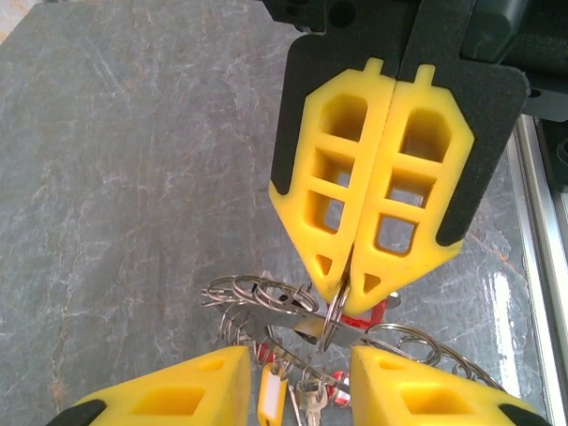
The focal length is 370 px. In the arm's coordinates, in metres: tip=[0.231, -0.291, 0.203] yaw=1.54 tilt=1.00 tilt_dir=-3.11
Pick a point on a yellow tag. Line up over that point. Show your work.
Yellow tag: at (271, 399)
Going straight down, the gripper lands at: (330, 417)
Error right in the picture: about -0.037 m
Error up in the picture: about 0.010 m
Picture right, in the arm's axes = (cos(yaw), sin(yaw)) = (cos(1.54), sin(1.54)) = (0.031, 1.000)
Picture up, in the arm's axes = (-sin(yaw), cos(yaw)) = (-1.000, 0.031)
Move = error right * picture right + error up * picture up = -0.037 * (0.031, 1.000) + 0.010 * (-1.000, 0.031) = (-0.011, -0.037) m
New position = tip + move = (0.231, -0.291) + (-0.011, -0.037) = (0.220, -0.328) m
Distance to move = sqrt((-0.011)^2 + (-0.037)^2) = 0.039 m
Lined up before the move (within 0.02 m)? 0.039 >= 0.02, so no
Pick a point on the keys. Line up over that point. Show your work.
Keys: at (313, 413)
Going straight down, the gripper lands at: (330, 417)
Error right in the picture: about -0.011 m
Error up in the picture: about 0.003 m
Picture right, in the arm's axes = (cos(yaw), sin(yaw)) = (cos(1.54), sin(1.54)) = (0.031, 1.000)
Picture up, in the arm's axes = (-sin(yaw), cos(yaw)) = (-1.000, 0.031)
Move = error right * picture right + error up * picture up = -0.011 * (0.031, 1.000) + 0.003 * (-1.000, 0.031) = (-0.003, -0.011) m
New position = tip + move = (0.231, -0.291) + (-0.003, -0.011) = (0.228, -0.302) m
Distance to move = sqrt((-0.003)^2 + (-0.011)^2) = 0.011 m
Lined up before the move (within 0.02 m)? 0.011 < 0.02, so yes
